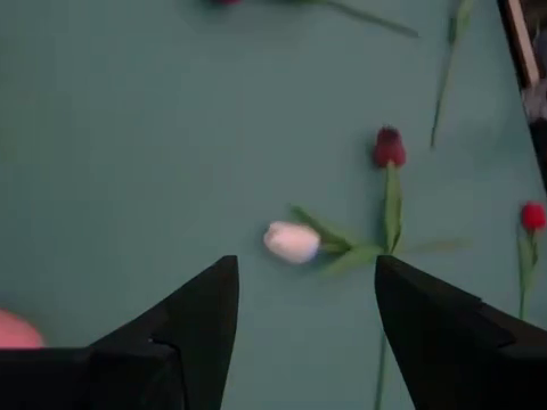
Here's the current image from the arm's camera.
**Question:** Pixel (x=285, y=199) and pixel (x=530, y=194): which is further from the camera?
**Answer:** pixel (x=530, y=194)

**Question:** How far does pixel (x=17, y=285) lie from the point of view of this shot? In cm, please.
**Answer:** 21.6

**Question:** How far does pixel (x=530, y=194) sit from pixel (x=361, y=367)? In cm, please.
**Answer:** 48.6

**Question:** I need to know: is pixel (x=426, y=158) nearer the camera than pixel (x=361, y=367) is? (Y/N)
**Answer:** N

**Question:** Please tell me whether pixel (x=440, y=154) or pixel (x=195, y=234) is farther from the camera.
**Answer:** pixel (x=440, y=154)

